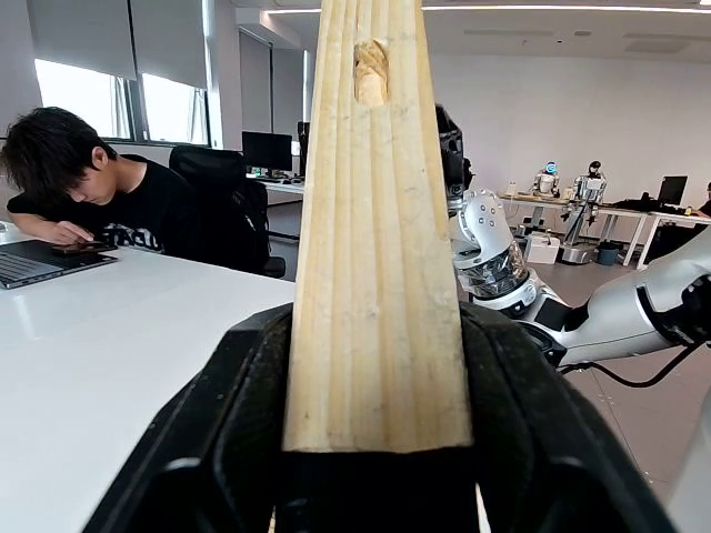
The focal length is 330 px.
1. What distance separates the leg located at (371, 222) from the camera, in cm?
8.4 centimeters.
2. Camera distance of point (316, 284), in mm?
78 millimeters.
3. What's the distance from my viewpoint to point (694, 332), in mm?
270 millimeters.
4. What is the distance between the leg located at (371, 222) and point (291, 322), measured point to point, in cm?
3.1 centimeters.
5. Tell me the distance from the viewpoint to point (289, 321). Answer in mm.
78 millimeters.
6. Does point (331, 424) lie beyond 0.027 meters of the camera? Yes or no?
Yes.
